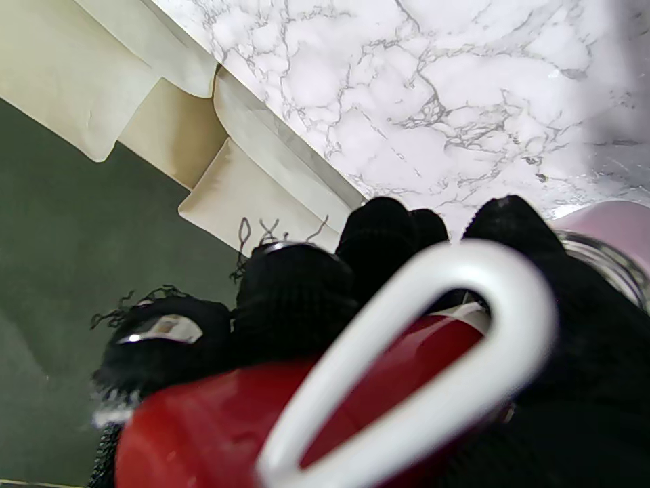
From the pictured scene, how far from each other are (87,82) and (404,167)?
413 millimetres

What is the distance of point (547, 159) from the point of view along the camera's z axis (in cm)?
31.8

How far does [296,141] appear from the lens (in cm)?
64.8

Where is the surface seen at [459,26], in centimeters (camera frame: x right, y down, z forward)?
(8.9, -14.4, 24.5)

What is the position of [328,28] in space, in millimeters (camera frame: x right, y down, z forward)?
(3, -177, 306)

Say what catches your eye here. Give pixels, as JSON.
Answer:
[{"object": "red-handled brush", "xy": [208, 427]}]

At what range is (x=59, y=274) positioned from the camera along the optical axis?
1.617 ft

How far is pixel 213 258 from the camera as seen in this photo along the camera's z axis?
0.641m

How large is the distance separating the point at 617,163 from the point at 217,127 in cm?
52.0

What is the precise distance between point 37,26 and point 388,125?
1.377 ft

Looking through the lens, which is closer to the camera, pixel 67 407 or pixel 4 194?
pixel 4 194

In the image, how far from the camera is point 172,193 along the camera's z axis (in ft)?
1.887

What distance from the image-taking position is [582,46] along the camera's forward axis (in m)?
0.217

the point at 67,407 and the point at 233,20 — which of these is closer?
the point at 233,20

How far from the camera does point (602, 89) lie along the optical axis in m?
0.234

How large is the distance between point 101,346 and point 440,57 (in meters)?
0.578

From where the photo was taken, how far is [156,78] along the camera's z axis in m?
0.521

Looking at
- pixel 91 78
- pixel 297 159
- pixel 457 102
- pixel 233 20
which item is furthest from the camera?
pixel 297 159
